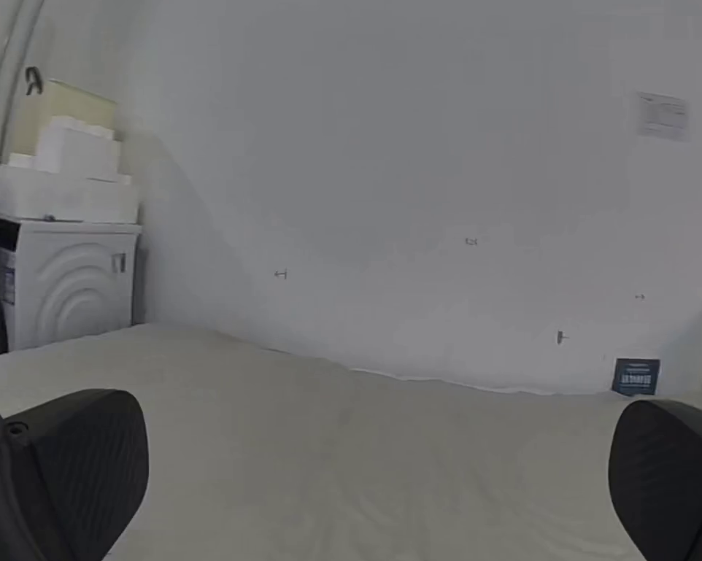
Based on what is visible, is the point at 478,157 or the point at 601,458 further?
the point at 478,157

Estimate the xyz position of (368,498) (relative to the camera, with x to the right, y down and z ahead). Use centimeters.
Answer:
(2.4, 37.7, 65.7)

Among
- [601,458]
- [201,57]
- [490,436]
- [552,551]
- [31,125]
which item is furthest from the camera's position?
[201,57]

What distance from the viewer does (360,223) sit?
55.25 inches

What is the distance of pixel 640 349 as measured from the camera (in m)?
1.191

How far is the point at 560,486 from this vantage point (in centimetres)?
68.4

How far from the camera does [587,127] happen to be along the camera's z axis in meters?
1.172

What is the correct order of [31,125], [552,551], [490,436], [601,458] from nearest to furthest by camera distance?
[552,551]
[601,458]
[490,436]
[31,125]

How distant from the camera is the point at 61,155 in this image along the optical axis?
1.100 metres

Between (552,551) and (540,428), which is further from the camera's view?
(540,428)

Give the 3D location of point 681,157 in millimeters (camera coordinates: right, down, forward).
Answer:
(1149, -379, 1086)

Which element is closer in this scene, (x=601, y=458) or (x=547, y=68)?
(x=601, y=458)

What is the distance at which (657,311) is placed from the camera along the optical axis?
116.4cm

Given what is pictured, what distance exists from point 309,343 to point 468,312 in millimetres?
563

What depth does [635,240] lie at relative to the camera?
116.6 cm

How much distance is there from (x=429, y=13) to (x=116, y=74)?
4.939ft

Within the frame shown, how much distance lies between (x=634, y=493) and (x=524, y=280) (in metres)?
1.309

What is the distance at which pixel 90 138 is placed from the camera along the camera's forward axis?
47.94 inches

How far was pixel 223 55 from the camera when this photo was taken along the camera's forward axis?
4.892ft

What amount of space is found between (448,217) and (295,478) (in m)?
0.947

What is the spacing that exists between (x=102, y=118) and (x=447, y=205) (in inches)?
55.03

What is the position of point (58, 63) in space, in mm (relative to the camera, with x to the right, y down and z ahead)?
(-1570, -1036, 1613)

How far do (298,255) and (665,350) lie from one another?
135.5cm
